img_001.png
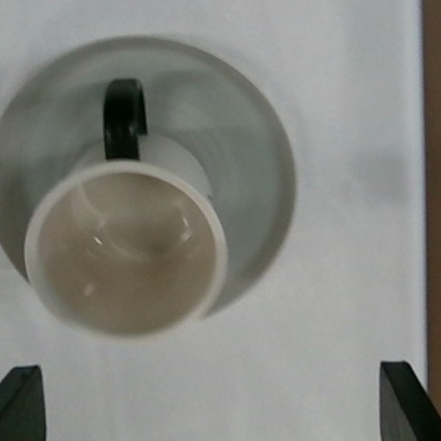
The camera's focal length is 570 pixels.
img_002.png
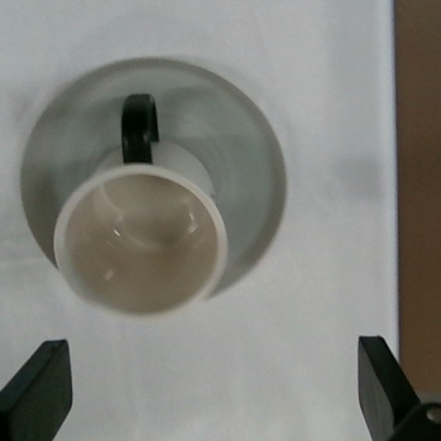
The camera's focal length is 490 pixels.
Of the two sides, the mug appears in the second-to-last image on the left.
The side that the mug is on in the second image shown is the left.
